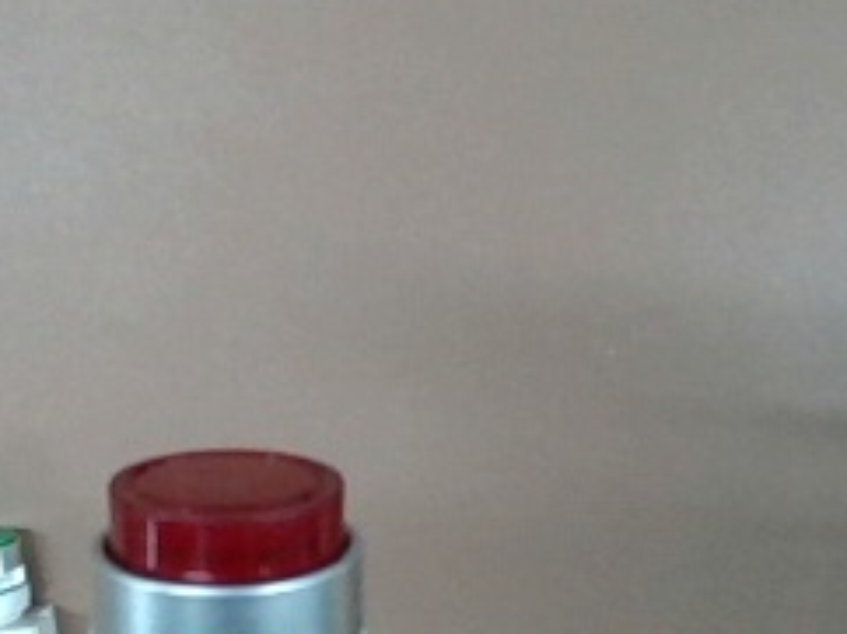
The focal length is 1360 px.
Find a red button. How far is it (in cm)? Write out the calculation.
Pixel: (236, 513)
Edge pixels: (113, 516), (341, 516)
Size in pixels = 341 - 113 = 228 px
Physical size: about 2.2 cm
Depth = focal length * physical size / size in pixels = 1360 * 2.2 / 228 = 13.1 cm
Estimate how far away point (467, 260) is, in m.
0.46
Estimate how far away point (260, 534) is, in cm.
12.8
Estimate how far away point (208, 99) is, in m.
0.45
